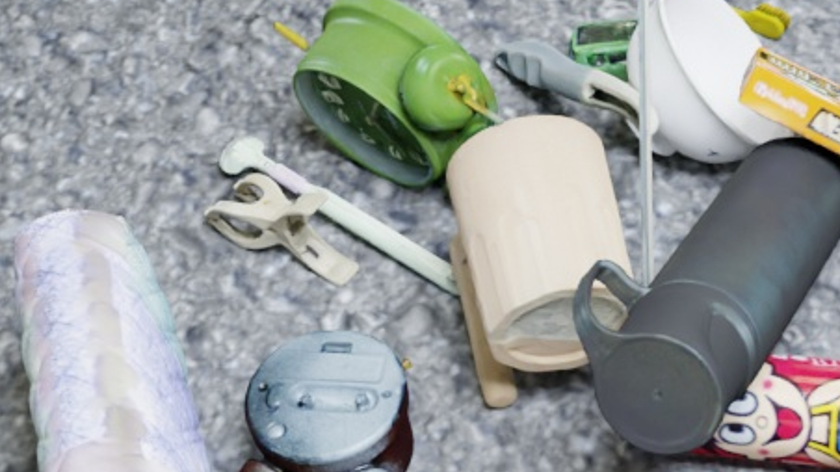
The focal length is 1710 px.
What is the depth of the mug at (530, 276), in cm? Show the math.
Edges: (511, 118), (568, 370)
True size ≈ 13.3 cm
Size in the image = √((568 - 511)² + (370 - 118)²) = 258 px
Distance = focal length × true size / size in the image = 1710 × 13.3 / 258 = 88.2 cm
